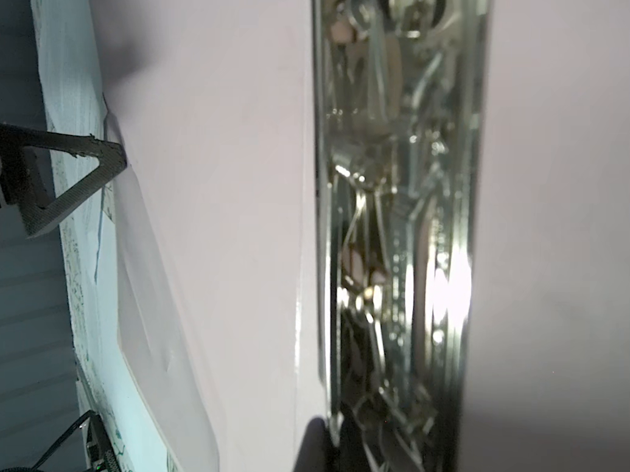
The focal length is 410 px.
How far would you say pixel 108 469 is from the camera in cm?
46.6

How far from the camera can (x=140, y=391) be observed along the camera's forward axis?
0.314 meters

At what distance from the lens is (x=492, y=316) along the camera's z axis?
2.83 inches

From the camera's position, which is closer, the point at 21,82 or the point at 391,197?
the point at 391,197

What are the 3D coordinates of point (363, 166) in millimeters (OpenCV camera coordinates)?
(10, -14, 87)

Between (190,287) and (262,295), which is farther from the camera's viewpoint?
(190,287)

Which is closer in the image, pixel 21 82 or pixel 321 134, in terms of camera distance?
pixel 321 134

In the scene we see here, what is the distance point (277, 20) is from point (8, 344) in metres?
0.759

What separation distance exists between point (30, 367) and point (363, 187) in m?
0.784

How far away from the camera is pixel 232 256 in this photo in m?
0.139

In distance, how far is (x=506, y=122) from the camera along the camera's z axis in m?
0.056

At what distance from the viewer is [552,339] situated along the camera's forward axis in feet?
0.206

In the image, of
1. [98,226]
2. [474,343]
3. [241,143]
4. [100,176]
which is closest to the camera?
[474,343]

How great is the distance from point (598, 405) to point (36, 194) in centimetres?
29.5

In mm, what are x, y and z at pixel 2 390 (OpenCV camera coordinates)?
(-479, 219, 674)

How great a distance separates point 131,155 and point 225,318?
0.445 feet

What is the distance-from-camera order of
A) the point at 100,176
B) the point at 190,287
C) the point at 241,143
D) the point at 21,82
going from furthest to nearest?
the point at 21,82
the point at 100,176
the point at 190,287
the point at 241,143

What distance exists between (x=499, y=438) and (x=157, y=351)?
22.0 cm

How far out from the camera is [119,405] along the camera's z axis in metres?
0.398

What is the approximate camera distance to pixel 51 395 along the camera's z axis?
71.8cm

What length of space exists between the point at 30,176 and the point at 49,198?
22 mm

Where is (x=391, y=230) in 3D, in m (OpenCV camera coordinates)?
(0.016, -0.001, 0.087)

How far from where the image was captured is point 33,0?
0.525 metres
